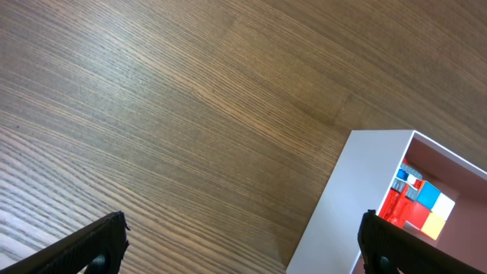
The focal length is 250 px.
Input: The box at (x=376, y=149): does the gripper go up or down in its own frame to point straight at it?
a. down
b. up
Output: a
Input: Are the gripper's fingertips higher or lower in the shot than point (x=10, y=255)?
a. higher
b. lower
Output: a
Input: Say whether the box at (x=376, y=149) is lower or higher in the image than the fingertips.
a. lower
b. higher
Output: b
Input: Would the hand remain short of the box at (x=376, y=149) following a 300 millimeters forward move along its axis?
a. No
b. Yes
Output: a
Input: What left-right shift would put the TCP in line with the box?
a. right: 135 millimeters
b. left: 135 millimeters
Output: a
